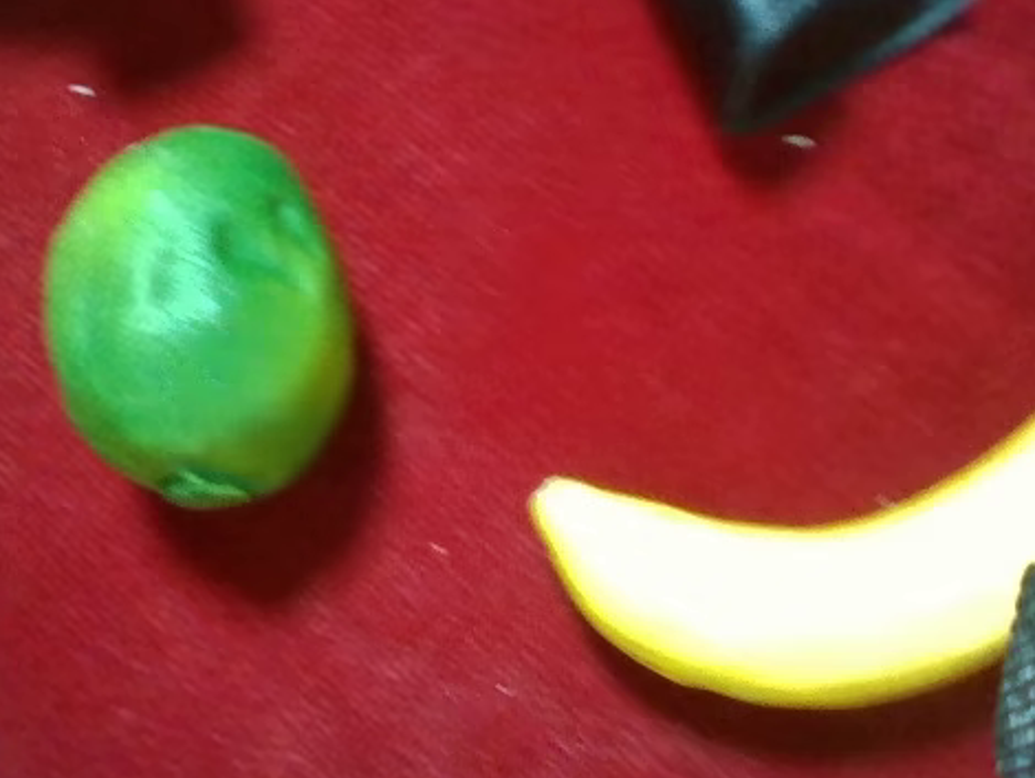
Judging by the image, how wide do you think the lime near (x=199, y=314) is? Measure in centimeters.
6.1 centimetres.
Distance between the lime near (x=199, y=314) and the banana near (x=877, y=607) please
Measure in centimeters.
14.3 centimetres.
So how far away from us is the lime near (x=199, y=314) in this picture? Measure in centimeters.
26.0 centimetres.
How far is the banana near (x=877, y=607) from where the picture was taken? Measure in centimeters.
26.2 centimetres.
